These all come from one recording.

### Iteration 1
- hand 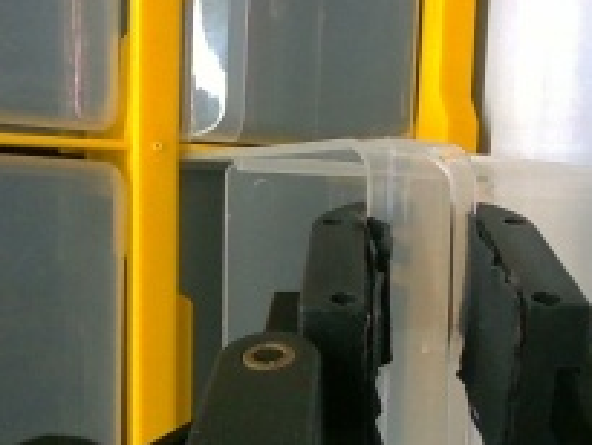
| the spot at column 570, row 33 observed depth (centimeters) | 18.3 |

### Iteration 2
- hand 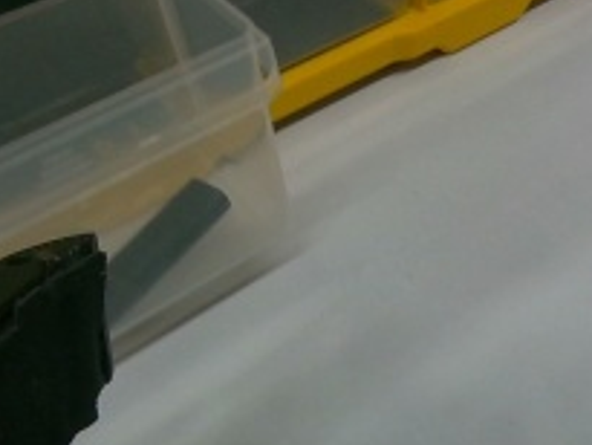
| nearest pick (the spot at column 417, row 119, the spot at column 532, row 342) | spot at column 532, row 342 |
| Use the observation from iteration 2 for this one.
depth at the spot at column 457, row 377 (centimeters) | 20.1 |
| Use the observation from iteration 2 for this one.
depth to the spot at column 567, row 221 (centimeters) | 23.6 |
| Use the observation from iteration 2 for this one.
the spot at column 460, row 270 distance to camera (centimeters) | 22.9 |
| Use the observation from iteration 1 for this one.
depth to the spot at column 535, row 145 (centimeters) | 19.4 |
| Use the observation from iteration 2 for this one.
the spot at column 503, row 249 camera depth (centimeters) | 23.2 |
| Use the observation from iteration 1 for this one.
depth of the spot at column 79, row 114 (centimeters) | 16.2 |
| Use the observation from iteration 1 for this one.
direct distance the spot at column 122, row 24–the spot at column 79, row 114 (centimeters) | 2.6 |
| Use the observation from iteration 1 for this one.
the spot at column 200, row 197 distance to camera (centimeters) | 17.3 |
